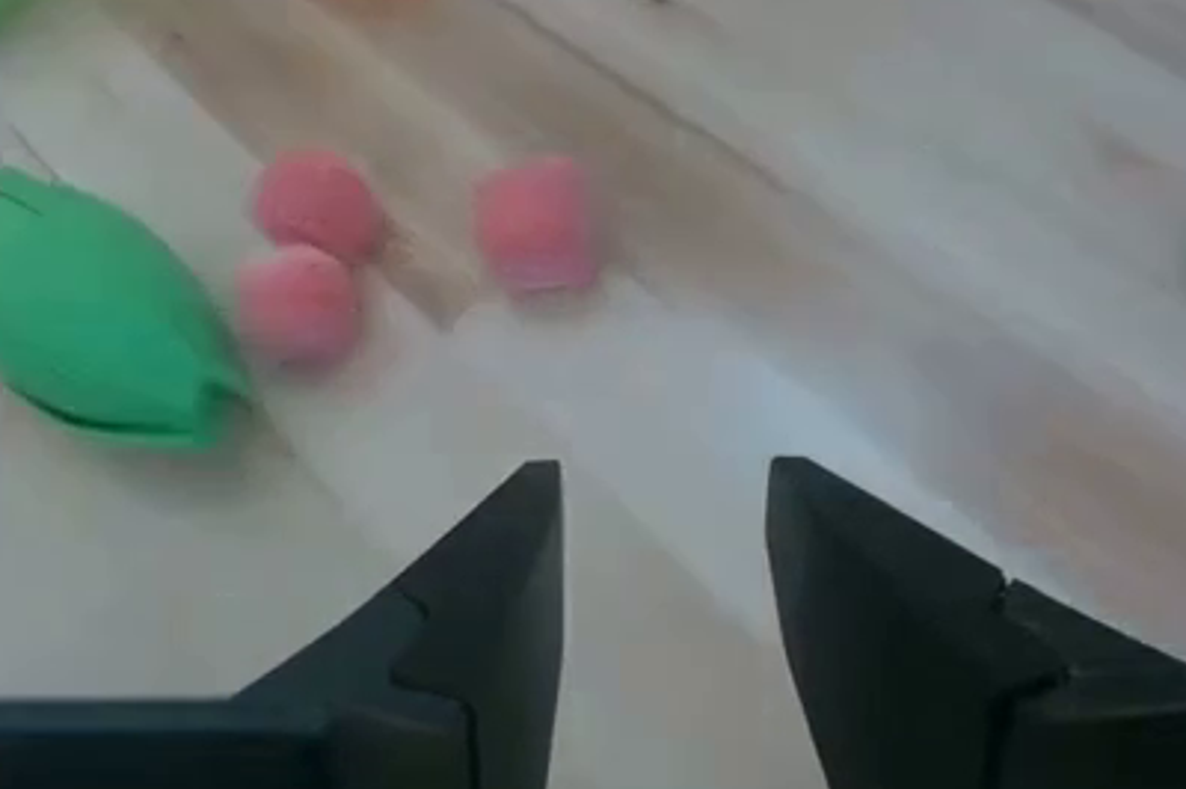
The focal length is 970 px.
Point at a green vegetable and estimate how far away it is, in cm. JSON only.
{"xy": [75, 298], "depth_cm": 21.2}
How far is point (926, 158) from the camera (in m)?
0.219
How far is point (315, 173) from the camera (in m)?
0.230
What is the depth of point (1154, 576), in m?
0.177
